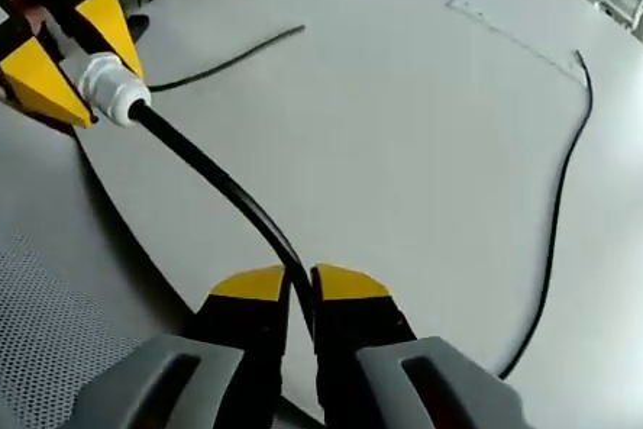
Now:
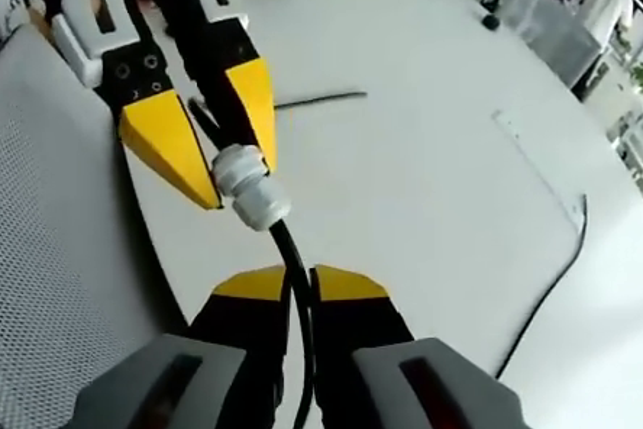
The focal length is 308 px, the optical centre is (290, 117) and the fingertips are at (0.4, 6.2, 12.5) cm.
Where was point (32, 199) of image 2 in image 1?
[13, 233]
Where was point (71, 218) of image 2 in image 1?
[52, 239]
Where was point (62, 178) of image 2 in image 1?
[35, 207]
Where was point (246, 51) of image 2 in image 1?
out of view
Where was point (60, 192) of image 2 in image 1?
[35, 219]
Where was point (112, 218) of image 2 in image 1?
[94, 230]
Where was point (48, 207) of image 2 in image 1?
[29, 237]
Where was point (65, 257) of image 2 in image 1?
[54, 276]
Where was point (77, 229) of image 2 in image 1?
[60, 248]
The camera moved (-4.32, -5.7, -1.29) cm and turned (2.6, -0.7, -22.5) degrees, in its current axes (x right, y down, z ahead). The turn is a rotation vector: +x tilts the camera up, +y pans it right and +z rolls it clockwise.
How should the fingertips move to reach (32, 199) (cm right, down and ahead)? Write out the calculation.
In image 1: (13, 233)
Lens distortion: too large to triangulate
Depth by eye ≈ 17.0 cm
Right of the camera ≈ -20.1 cm
Down from the camera ≈ 6.3 cm
Offset = (right, down, depth) - fingertips = (-20.1, 6.3, 17.0) - (0.4, 6.2, 12.5) = (-20.5, 0.1, 4.5) cm
Is that point where the fingertips would close? no
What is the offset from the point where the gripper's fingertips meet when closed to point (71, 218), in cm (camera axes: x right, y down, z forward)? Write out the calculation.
In image 1: (52, 239)
Lens distortion: too large to triangulate
Depth by eye ≈ 20.5 cm
Right of the camera ≈ -18.9 cm
Down from the camera ≈ 8.6 cm
Offset = (right, down, depth) - fingertips = (-18.9, 8.6, 20.5) - (0.4, 6.2, 12.5) = (-19.3, 2.4, 8.0) cm
Is that point where the fingertips would close? no
